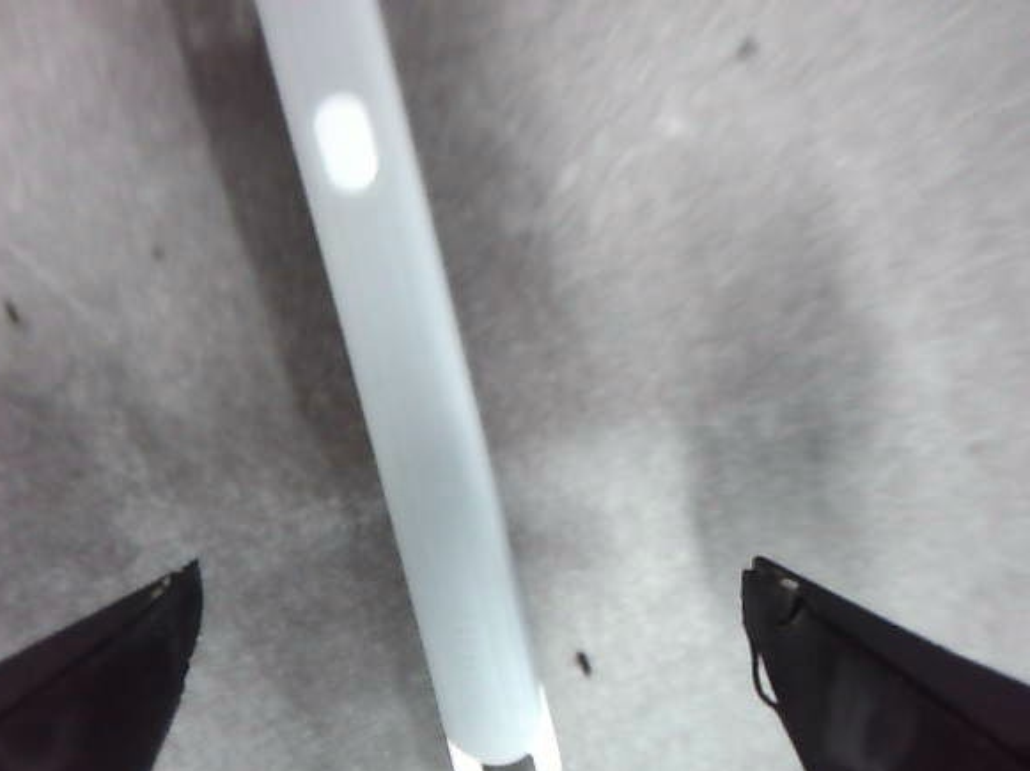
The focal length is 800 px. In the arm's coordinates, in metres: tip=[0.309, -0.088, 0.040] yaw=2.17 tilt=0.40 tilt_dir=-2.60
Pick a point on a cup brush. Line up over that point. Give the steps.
Cup brush: at (408, 406)
Spot straight below the gripper: (478, 592)
Offset right in the picture ≈ -0.012 m
Offset up in the picture ≈ 0.034 m
Picture right, in the arm's axes = (cos(yaw), sin(yaw)) = (cos(2.17), sin(2.17)) = (-0.564, 0.826)
Picture up, in the arm's axes = (-sin(yaw), cos(yaw)) = (-0.826, -0.564)
Move = offset right × picture right + offset up × picture up = -0.012 × (-0.564, 0.826) + 0.034 × (-0.826, -0.564) = (-0.021, -0.029) m
Goal = tip + move = (0.309, -0.088) + (-0.021, -0.029) = (0.288, -0.117) m
Length of the move = √((-0.021)² + (-0.029)²) = 0.036 m
Lined up already (within 0.02 m)? 0.036 ≥ 0.02, so no
